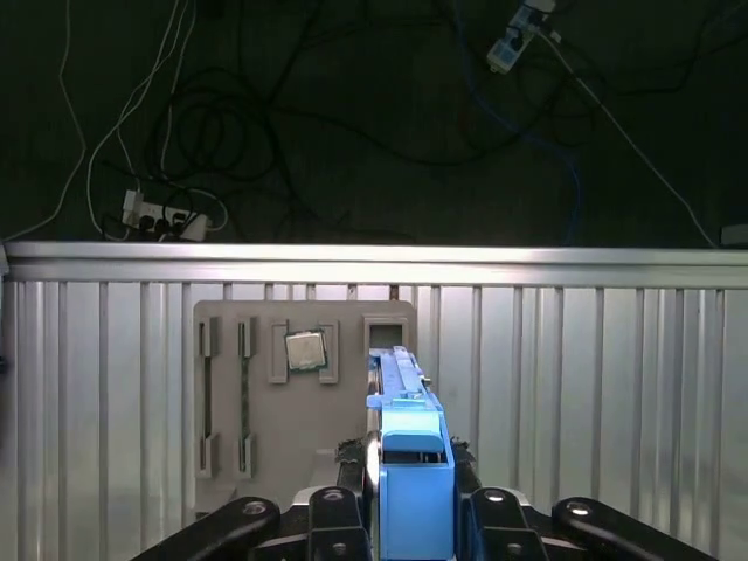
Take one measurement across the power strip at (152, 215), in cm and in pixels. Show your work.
True size ≈ 23.1 cm
Edges: (123, 205), (206, 234)
Apparent size = sqrt((206 - 123)^2 + (234 - 205)^2) = 88 px
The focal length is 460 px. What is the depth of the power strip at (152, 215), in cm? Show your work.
Depth = focal length * true size / apparent size = 460 * 23.1 / 88 = 120.8 cm
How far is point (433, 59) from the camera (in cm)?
123.4
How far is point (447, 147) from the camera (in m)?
1.247
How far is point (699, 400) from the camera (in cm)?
44.6
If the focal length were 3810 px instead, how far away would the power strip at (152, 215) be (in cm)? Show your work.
Depth = focal length * true size / apparent size = 3810 * 23.1 / 88 = 1000.1 cm
